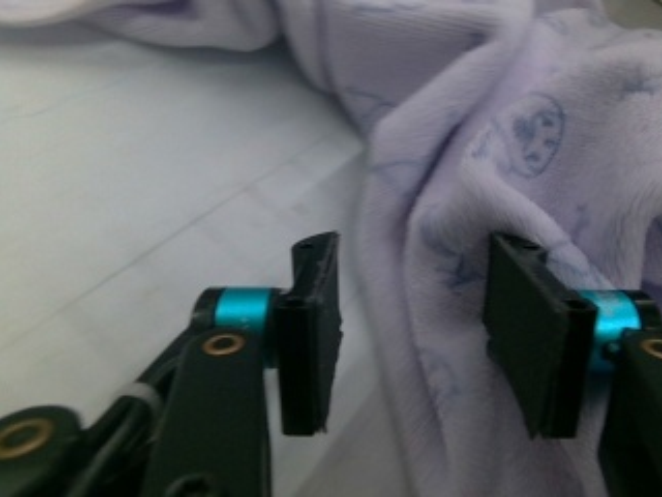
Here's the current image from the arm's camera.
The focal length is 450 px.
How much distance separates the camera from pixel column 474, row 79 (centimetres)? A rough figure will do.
That's 12 cm.
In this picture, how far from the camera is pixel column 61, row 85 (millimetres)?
149 mm.
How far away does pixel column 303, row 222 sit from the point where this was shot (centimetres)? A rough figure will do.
Close to 14 cm.
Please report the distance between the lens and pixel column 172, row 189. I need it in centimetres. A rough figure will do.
Maybe 14 cm.
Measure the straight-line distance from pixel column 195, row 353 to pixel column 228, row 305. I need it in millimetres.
Looks like 13 mm.
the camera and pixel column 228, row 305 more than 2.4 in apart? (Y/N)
Y
